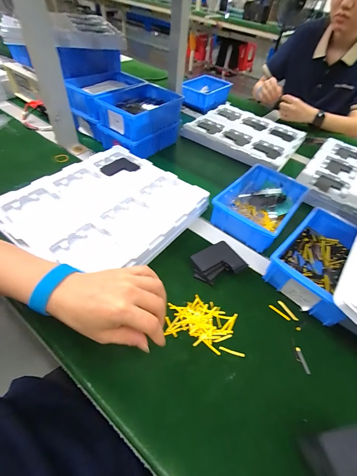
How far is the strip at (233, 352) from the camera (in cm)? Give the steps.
Endpoints: (218, 348), (245, 356)
True span ≈ 3.9 cm
Span in the image = √((245 - 218)² + (356 - 348)²) = 28 px
Focal length ≈ 230 px
Depth = focal length · true span / span in the image = 230 · 3.9 / 28 = 32.0 cm
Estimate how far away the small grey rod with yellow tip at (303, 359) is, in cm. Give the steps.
Endpoints: (295, 347), (308, 375)
True span ≈ 4.3 cm
Span in the image = √((308 - 295)² + (375 - 347)²) = 31 px
Depth = focal length · true span / span in the image = 230 · 4.3 / 31 = 31.9 cm
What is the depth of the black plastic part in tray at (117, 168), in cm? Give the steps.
Endpoints: (100, 171), (137, 164)
True span ≈ 8.8 cm
Span in the image = √((137 - 100)² + (171 - 164)²) = 38 px
Depth = focal length · true span / span in the image = 230 · 8.8 / 38 = 53.3 cm
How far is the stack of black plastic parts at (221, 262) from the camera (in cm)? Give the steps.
Endpoints: (194, 275), (239, 256)
True span ≈ 8.6 cm
Span in the image = √((239 - 194)² + (275 - 256)²) = 49 px
Depth = focal length · true span / span in the image = 230 · 8.6 / 49 = 40.4 cm
